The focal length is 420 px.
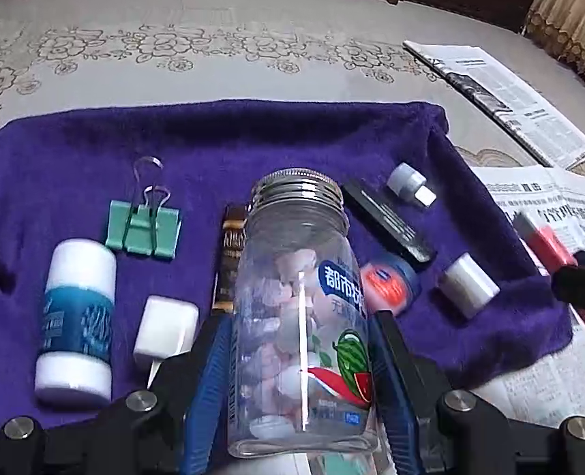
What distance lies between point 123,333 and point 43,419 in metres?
0.066

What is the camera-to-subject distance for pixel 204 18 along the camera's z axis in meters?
1.378

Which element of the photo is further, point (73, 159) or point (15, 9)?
point (15, 9)

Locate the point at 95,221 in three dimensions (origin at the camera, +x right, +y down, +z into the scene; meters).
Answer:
(-0.120, -0.009, 0.236)

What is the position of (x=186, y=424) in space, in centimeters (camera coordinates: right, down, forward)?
(-2.1, 3.7, 7.5)

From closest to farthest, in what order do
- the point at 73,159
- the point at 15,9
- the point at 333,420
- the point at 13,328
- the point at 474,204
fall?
1. the point at 333,420
2. the point at 13,328
3. the point at 73,159
4. the point at 474,204
5. the point at 15,9

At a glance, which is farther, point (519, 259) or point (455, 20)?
point (455, 20)

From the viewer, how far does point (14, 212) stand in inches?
8.28

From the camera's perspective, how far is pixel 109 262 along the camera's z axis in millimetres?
193

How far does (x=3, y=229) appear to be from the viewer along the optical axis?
0.195 m

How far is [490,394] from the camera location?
0.222m

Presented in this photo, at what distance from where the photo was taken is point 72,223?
0.230m

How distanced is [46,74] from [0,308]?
260 mm

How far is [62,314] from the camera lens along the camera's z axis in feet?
0.533

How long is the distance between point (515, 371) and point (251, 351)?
0.215 m

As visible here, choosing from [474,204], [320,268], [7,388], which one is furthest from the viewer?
[474,204]

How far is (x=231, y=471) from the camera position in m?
0.171

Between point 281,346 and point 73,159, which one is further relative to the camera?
point 73,159

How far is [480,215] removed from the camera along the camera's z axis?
0.932 feet

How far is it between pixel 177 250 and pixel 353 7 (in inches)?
75.55

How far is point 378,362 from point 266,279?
0.034m

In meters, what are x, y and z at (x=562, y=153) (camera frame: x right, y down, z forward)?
(0.331, -0.099, 0.431)

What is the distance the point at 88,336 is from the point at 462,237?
0.835ft
